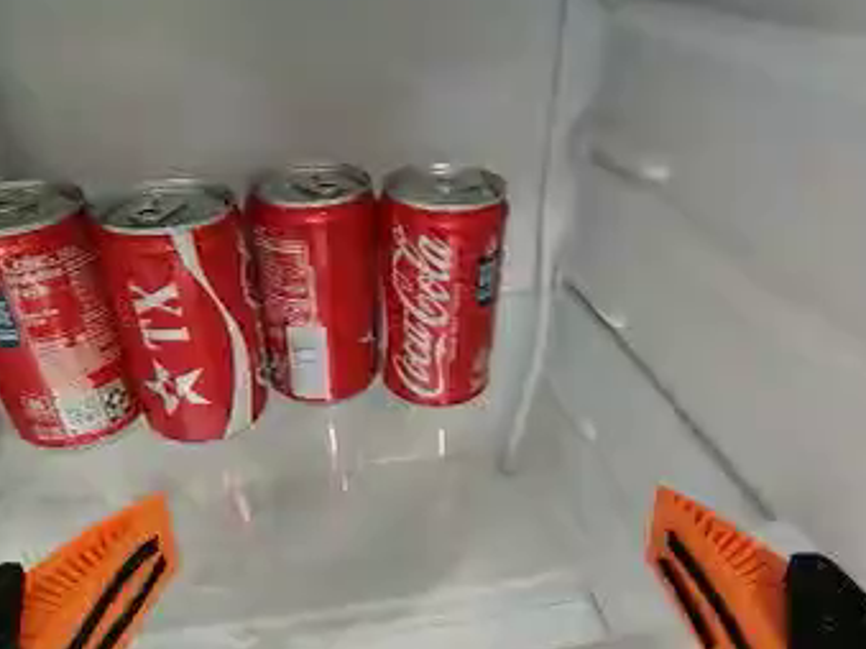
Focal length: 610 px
Would the end can go between two walls 1.2 inches apart?
=> no
Along its longest axis, how long is the end can? [inches] Use a full sentence.
=> At full length, the end can measures close to 4.5 inches.
Roughly how far is the end can from the shelf in the actual scene? [inches] Use a full sentence.
=> Going straight from the end can to the shelf covers 10.0 inches.
Tell me the distance between the camera and the shelf. [inches] Use a full sentence.
=> In camera coordinates, the shelf has a depth of 15.4 inches.
